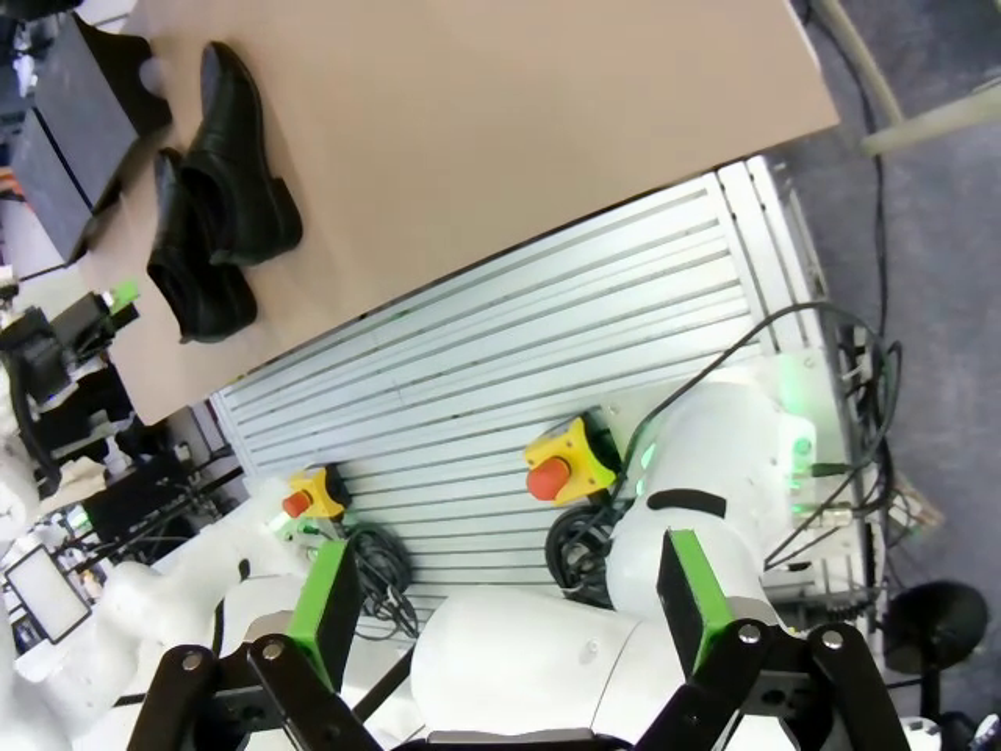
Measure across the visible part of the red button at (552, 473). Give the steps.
Physical size ≈ 4.8 cm
Opposite edges: (532, 494), (565, 461)
Size in pixels = sqrt((565 - 532)^2 + (494 - 461)^2) = 47 px
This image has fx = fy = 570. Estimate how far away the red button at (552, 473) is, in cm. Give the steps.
Distance = focal length * physical size / size in pixels = 570 * 4.8 / 47 = 58.2 cm
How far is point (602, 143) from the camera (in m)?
0.384
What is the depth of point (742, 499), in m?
0.387
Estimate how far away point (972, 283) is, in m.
0.900
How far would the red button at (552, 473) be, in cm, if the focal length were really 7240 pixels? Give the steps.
Distance = focal length * physical size / size in pixels = 7240 * 4.8 / 47 = 739.4 cm
